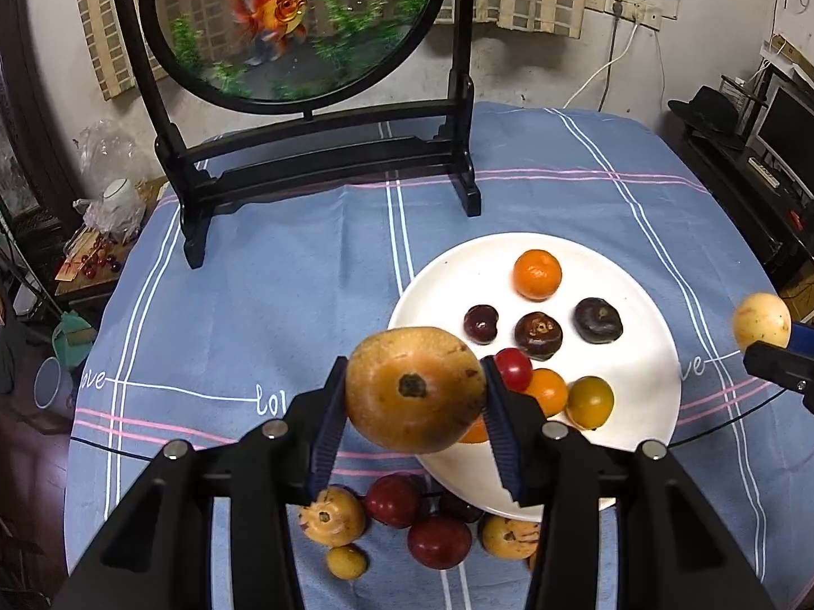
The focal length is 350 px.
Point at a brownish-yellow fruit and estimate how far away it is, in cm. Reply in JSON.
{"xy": [414, 384], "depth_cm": 9.8}
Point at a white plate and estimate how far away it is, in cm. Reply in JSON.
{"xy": [639, 364], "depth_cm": 25.5}
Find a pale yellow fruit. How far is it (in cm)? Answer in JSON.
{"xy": [346, 562], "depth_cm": 16.7}
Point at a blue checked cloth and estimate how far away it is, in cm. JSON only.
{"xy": [203, 354], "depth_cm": 27.6}
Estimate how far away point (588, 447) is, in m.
0.07
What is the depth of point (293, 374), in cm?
26.5
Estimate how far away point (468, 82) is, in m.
0.32
